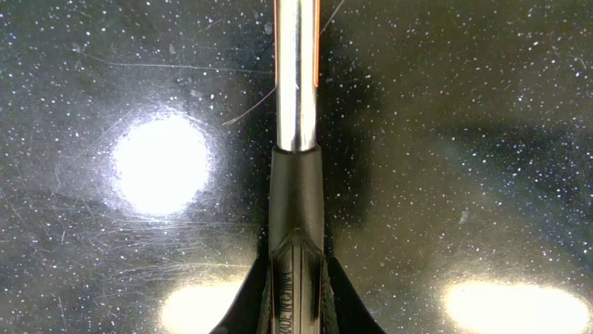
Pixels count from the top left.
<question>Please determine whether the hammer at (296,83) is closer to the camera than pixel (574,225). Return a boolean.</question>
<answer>True</answer>
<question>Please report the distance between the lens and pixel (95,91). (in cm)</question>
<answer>Pixel (95,91) sits about 8.0 centimeters away.</answer>
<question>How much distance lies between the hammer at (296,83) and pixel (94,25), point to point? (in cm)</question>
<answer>Close to 5.3 centimeters.</answer>
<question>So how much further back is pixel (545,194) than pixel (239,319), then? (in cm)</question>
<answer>About 3.0 centimeters.</answer>
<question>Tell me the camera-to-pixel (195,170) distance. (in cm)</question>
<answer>Roughly 8.8 centimeters.</answer>
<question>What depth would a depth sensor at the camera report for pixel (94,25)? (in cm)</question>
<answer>Roughly 7.5 centimeters from the viewpoint.</answer>
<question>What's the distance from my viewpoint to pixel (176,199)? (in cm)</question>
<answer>I'd estimate 9.1 centimeters.</answer>
